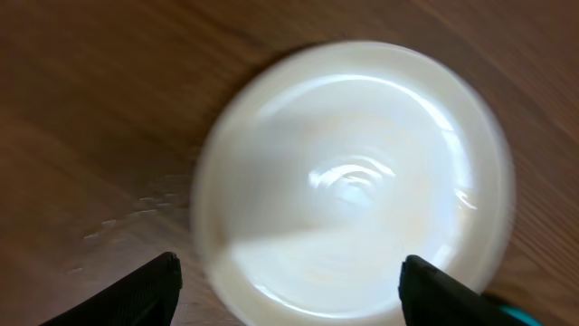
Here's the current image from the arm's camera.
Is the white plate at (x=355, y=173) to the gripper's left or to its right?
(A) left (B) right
B
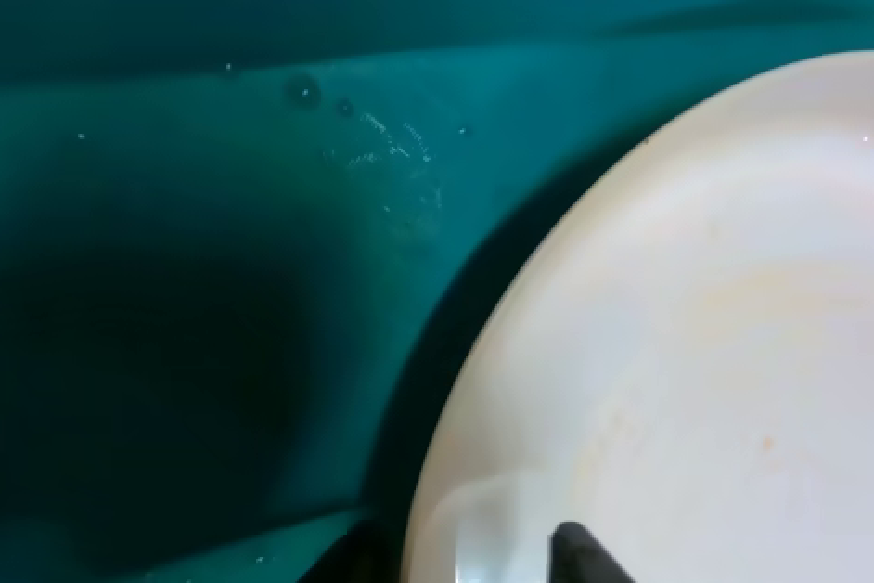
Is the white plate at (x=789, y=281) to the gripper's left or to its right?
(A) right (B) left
A
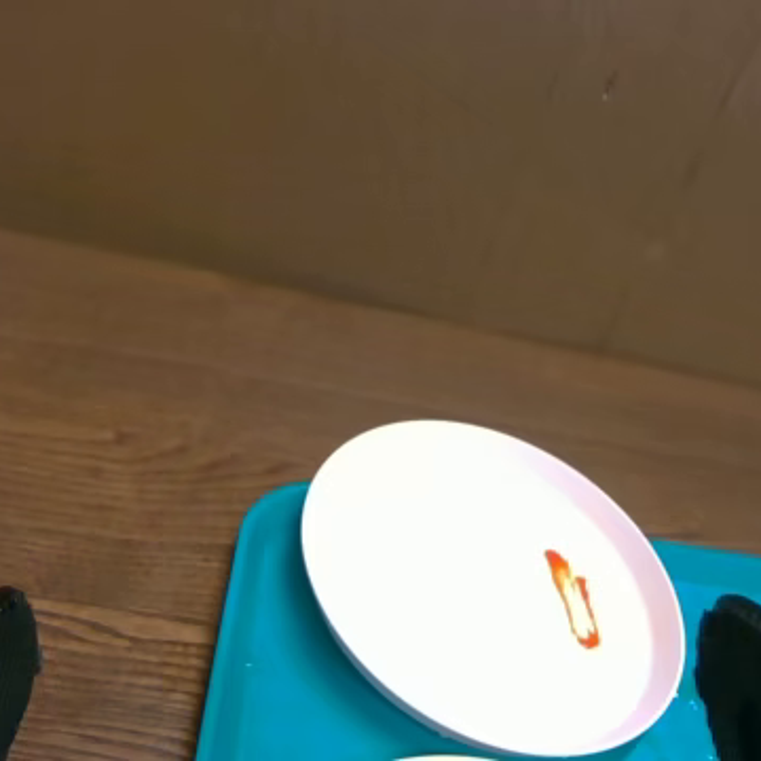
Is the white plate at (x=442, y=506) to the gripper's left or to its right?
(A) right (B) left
A
